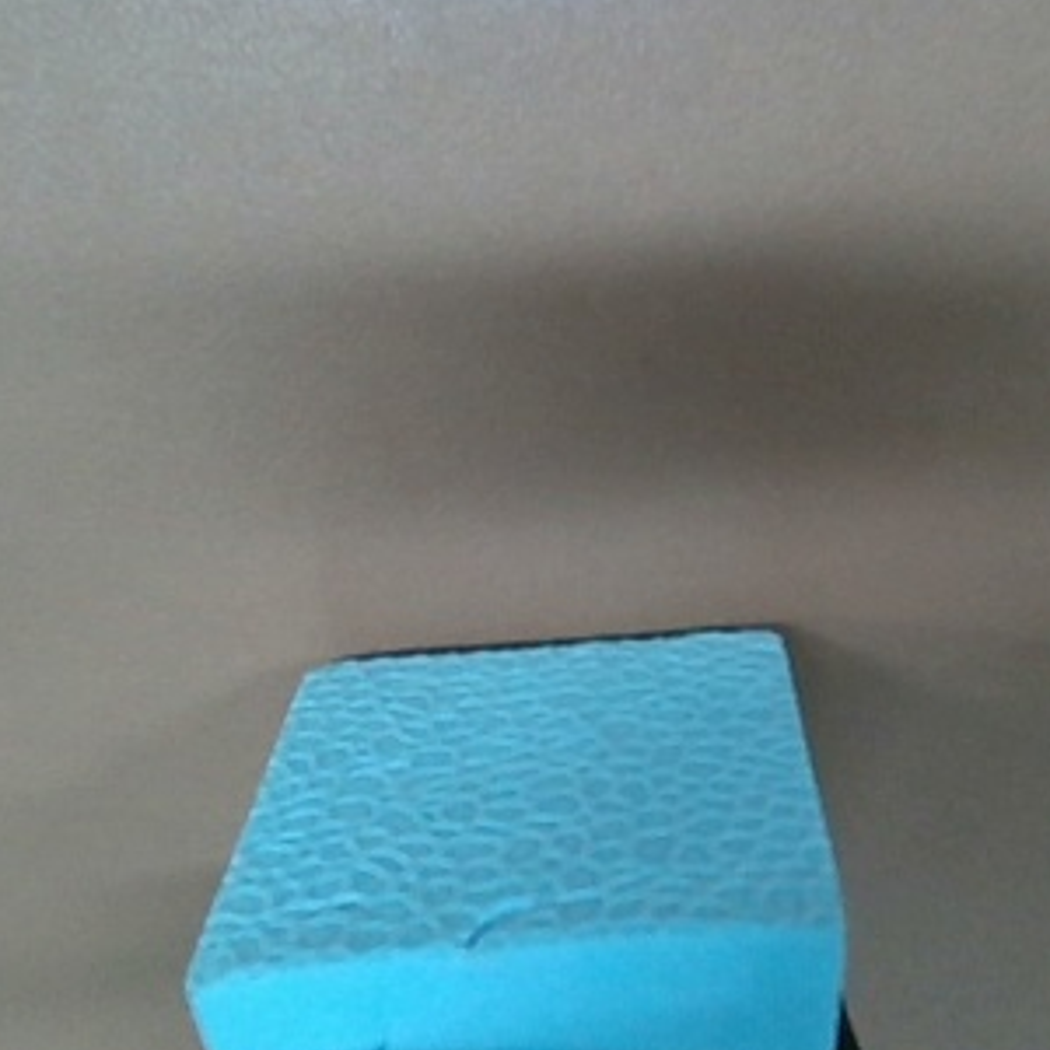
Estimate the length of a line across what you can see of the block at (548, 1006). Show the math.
Actual size ≈ 5.5 cm
Opposite edges: (194, 1006), (838, 1006)
Size in pixels = 838 - 194 = 644 px
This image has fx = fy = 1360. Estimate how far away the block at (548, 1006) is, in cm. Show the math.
Depth = focal length * actual size / size in pixels = 1360 * 5.5 / 644 = 11.6 cm
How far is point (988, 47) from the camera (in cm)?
15.4
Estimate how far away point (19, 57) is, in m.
0.154
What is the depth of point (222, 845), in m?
0.186
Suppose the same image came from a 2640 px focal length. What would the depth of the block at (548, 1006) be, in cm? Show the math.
Depth = focal length * actual size / size in pixels = 2640 * 5.5 / 644 = 22.5 cm
